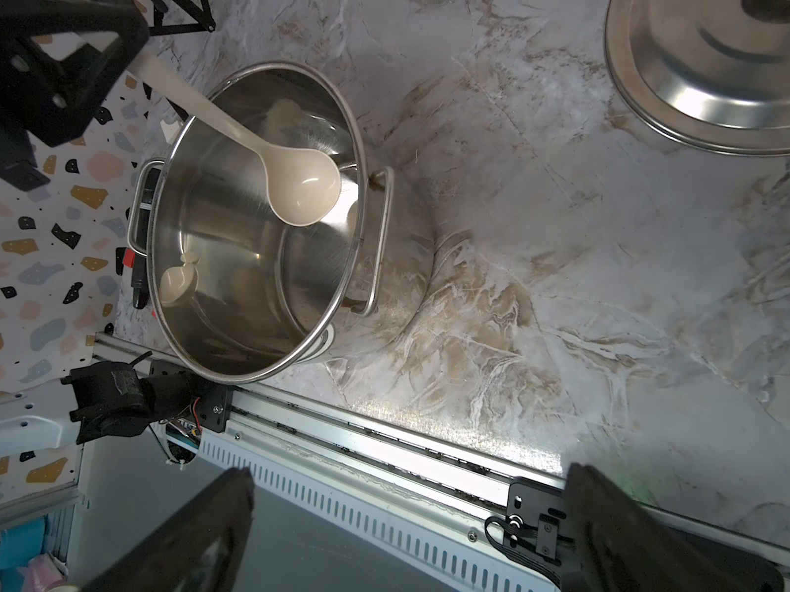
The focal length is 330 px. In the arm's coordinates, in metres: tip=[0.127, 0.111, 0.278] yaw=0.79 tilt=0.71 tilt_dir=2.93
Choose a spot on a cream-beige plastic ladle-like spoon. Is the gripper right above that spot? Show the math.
Cream-beige plastic ladle-like spoon: at (299, 189)
Where the gripper would land: (525, 379)
Error right in the picture ≈ -0.190 m
Error up in the picture ≈ 0.172 m
Picture right, in the arm's axes = (cos(yaw), sin(yaw)) = (cos(0.79), sin(0.79)) = (0.704, 0.710)
Picture up, in the arm's axes = (-sin(yaw), cos(yaw)) = (-0.710, 0.704)
Move = error right · picture right + error up · picture up = -0.190 · (0.704, 0.710) + 0.172 · (-0.710, 0.704) = (-0.256, -0.014) m
Target = tip + move = (0.127, 0.111) + (-0.256, -0.014) = (-0.129, 0.097) m
Distance to move = √((-0.256)² + (-0.014)²) = 0.256 m
Lined up (within 0.02 m)? 0.256 ≥ 0.02, so no
